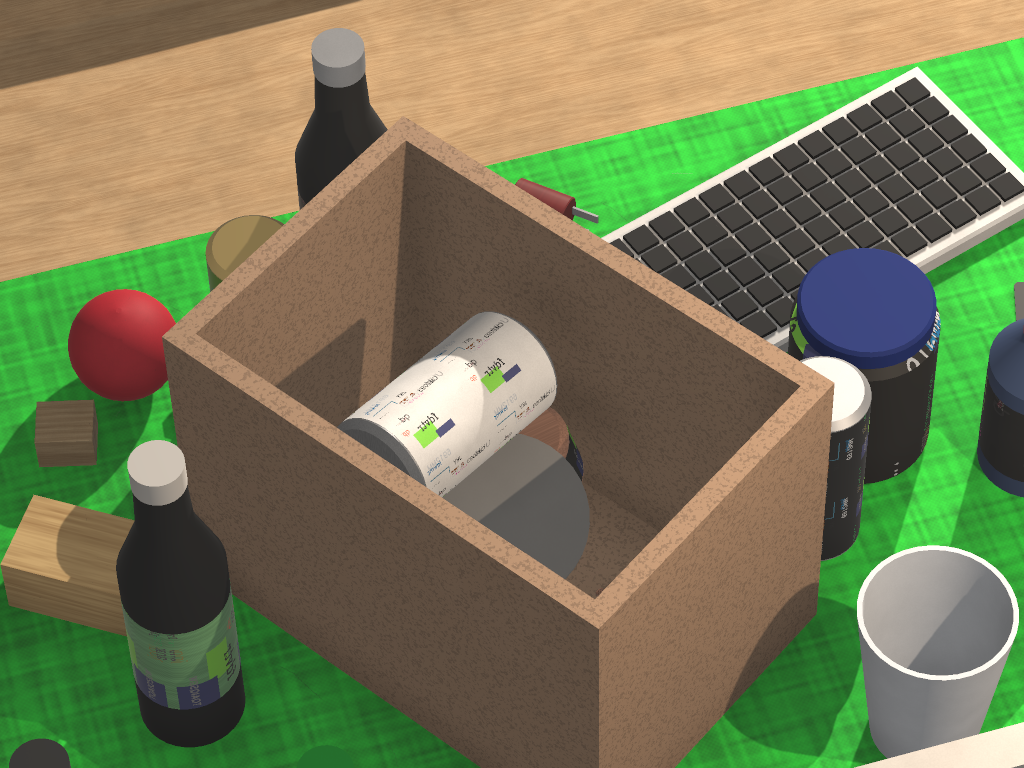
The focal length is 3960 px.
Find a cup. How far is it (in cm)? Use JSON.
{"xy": [932, 635], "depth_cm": 220.9}
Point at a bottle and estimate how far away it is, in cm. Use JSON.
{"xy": [178, 607], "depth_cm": 211.3}
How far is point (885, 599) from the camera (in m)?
2.172
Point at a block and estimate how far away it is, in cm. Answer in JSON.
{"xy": [66, 433], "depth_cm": 232.6}
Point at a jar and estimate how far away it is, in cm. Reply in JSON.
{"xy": [880, 340], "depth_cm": 223.0}
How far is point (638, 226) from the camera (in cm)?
242.8
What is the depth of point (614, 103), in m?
3.698
